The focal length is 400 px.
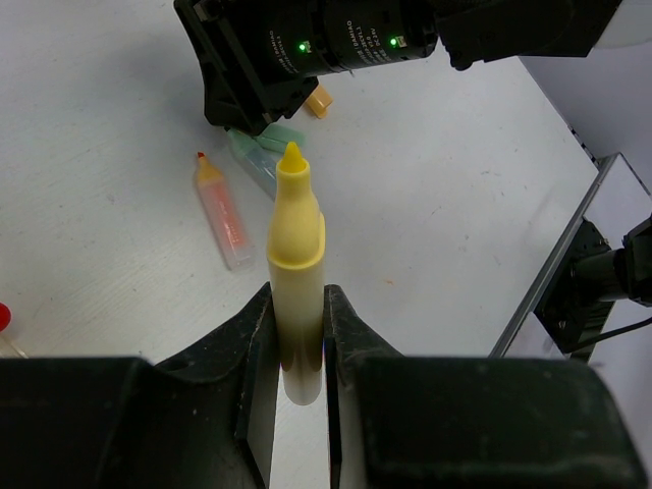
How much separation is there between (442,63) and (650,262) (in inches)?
13.25

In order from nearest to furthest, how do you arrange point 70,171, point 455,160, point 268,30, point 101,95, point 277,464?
point 277,464
point 268,30
point 70,171
point 101,95
point 455,160

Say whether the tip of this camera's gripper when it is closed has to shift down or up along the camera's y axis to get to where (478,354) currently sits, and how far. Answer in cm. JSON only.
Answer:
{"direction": "down", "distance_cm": 9.7}

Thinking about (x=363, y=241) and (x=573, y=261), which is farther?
(x=573, y=261)

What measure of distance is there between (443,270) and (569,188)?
0.993ft

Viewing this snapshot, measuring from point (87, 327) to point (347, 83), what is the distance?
34.8 centimetres

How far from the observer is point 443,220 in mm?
455

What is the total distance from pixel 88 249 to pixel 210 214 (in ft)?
0.304

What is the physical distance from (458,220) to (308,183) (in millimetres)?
414

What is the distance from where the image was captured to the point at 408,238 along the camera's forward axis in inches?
16.72

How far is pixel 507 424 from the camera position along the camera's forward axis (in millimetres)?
31

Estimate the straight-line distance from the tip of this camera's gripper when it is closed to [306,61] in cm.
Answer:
16.4

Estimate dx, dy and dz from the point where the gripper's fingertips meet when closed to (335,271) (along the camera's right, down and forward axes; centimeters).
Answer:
(2.1, 0.5, 22.6)

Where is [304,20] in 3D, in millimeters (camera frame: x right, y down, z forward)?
(-8, -131, 229)

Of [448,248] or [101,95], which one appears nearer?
[101,95]

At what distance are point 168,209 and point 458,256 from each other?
0.311 m

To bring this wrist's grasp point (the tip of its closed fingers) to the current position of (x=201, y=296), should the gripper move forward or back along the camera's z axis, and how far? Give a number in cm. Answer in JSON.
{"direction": "forward", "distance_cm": 16.6}

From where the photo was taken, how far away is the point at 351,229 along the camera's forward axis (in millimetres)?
395

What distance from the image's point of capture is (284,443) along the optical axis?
61 mm

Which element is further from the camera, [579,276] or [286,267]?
[579,276]

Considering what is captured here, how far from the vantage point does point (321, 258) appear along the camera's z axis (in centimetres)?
9.7

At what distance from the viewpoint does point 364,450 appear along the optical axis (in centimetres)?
3.1

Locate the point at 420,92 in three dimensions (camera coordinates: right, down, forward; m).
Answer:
(0.126, -0.193, 0.491)

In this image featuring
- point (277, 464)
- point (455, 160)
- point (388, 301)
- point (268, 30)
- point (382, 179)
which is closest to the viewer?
point (277, 464)

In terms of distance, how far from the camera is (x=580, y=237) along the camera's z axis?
0.553 meters

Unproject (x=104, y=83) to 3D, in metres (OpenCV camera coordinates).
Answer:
(-0.174, -0.135, 0.323)

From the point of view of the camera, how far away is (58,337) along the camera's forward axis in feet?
0.877
